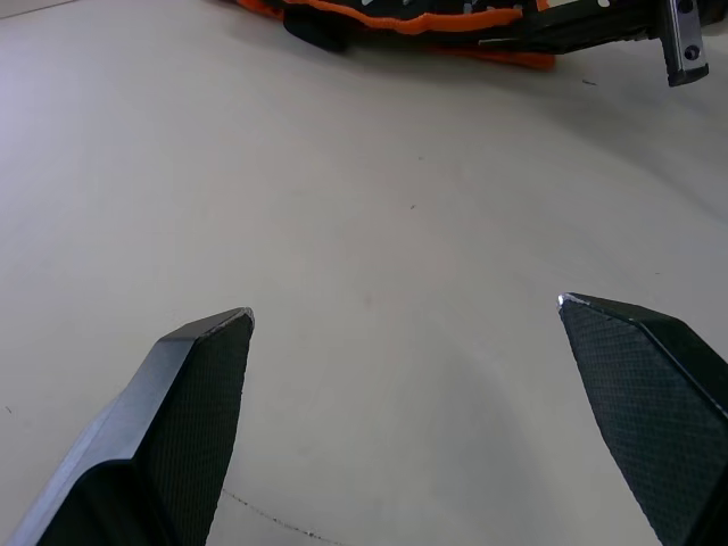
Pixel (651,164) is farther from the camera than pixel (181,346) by 16 cm.
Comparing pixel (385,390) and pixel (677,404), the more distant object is pixel (385,390).
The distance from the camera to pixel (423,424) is 14 cm.
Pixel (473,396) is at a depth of 14 cm.
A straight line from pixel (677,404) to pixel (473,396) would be 8 cm long.
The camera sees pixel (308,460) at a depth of 13 cm.
